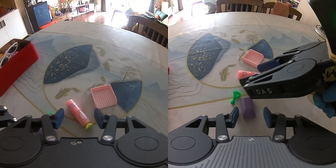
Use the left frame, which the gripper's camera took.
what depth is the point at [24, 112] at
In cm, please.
Approximately 17.0 centimetres
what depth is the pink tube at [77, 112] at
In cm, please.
Approximately 15.3 centimetres
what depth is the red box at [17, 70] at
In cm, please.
Approximately 22.0 centimetres
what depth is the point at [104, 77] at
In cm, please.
Approximately 21.3 centimetres
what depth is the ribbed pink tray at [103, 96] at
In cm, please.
Approximately 17.7 centimetres
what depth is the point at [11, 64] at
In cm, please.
Approximately 19.6 centimetres
